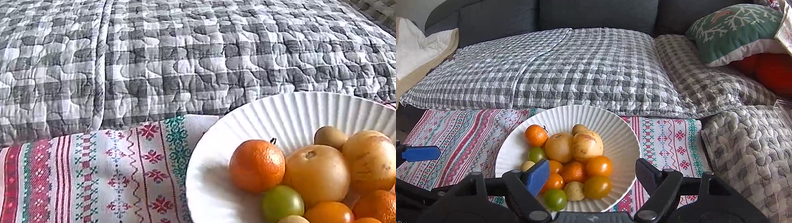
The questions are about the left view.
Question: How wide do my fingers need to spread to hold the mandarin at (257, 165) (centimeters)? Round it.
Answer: 4

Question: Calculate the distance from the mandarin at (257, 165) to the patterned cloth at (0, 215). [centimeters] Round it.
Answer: 21

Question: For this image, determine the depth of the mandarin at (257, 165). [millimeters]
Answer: 278

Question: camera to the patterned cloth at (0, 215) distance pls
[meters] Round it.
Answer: 0.29

